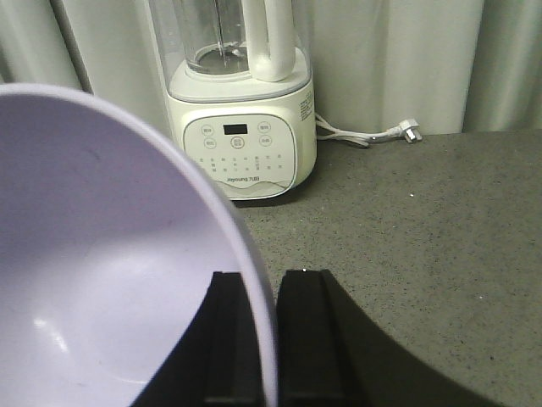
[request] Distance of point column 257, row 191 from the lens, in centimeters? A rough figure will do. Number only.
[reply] 58
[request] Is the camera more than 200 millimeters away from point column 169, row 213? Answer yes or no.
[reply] No.
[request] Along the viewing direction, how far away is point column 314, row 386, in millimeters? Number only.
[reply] 71
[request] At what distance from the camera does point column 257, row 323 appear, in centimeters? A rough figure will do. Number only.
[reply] 9
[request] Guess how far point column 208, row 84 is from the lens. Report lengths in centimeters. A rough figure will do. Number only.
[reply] 54
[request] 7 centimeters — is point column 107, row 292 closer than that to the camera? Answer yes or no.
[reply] No.
